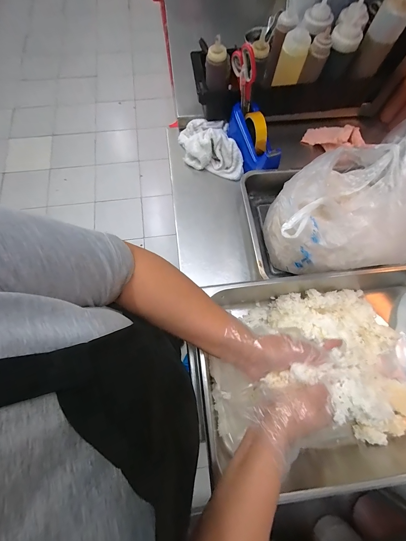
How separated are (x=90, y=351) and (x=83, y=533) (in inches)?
3.93

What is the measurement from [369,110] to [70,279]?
0.935 meters

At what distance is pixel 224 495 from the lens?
0.262 meters

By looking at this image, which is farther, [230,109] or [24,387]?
[230,109]

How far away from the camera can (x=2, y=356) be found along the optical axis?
13.0 centimetres

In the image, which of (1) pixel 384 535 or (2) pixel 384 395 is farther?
(1) pixel 384 535

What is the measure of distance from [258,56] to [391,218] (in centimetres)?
46.8

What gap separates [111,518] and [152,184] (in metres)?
1.774

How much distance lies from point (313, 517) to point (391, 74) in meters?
1.493

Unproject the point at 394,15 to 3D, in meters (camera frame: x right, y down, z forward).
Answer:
(0.411, -0.547, 0.514)

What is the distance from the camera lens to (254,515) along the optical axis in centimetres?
23.9

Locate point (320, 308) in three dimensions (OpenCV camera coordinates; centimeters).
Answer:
(23.5, 7.7, 48.0)

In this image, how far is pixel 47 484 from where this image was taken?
0.136 m

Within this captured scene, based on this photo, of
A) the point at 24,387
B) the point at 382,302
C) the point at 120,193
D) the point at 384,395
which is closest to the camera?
the point at 24,387

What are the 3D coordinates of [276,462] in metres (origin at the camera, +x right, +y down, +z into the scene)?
(0.079, 0.205, 0.257)

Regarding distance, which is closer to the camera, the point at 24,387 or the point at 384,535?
the point at 24,387

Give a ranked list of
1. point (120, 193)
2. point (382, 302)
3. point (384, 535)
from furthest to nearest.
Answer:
point (120, 193) > point (384, 535) > point (382, 302)

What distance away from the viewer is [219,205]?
2.079 ft

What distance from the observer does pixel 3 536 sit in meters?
0.118

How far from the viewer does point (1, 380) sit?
127 millimetres

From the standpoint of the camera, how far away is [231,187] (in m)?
0.644

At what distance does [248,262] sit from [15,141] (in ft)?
7.563

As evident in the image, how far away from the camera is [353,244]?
1.417ft
